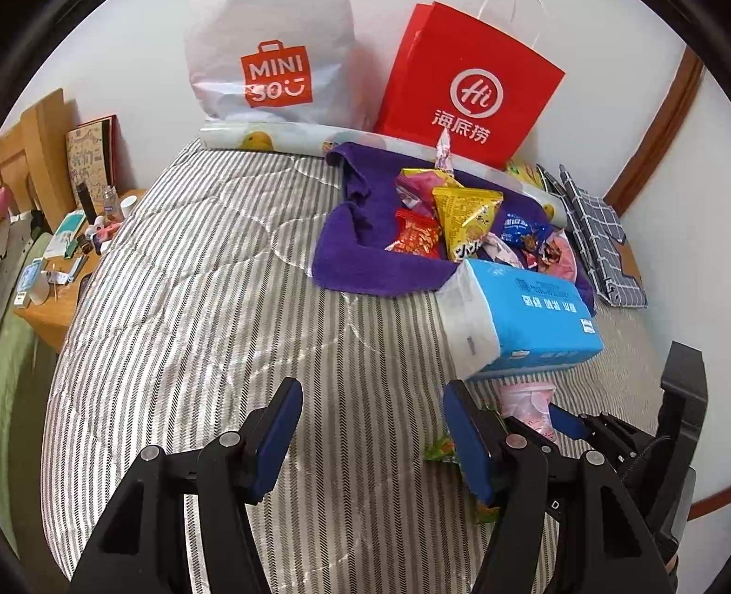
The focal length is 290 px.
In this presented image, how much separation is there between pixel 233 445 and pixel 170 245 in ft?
0.74

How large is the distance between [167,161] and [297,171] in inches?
15.99

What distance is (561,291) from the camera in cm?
22.8

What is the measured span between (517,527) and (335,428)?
14.1 centimetres

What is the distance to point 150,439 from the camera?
0.12 metres

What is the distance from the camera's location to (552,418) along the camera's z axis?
0.19 meters

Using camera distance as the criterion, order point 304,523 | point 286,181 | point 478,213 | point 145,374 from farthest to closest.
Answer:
1. point 286,181
2. point 478,213
3. point 145,374
4. point 304,523

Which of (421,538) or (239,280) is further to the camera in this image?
(239,280)

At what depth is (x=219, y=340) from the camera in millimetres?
182

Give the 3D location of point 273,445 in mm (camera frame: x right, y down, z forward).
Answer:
(-29, 46, 78)

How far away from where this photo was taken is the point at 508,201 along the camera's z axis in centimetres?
40.5

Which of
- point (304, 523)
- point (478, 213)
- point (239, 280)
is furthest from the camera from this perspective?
point (478, 213)

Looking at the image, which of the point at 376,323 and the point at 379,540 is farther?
the point at 376,323

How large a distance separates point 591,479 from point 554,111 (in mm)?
687

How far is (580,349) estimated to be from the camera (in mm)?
195

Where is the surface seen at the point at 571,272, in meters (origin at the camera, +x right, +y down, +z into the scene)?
(0.245, -0.033, 0.277)

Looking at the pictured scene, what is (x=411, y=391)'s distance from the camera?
197 mm

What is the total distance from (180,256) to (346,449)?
20.8 centimetres

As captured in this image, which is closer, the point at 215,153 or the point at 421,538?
the point at 421,538

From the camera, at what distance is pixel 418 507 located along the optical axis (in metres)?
0.15

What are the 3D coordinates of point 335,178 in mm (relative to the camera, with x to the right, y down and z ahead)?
(-38, -151, 341)

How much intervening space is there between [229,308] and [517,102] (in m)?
0.48

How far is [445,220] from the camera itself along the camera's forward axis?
26.2 cm
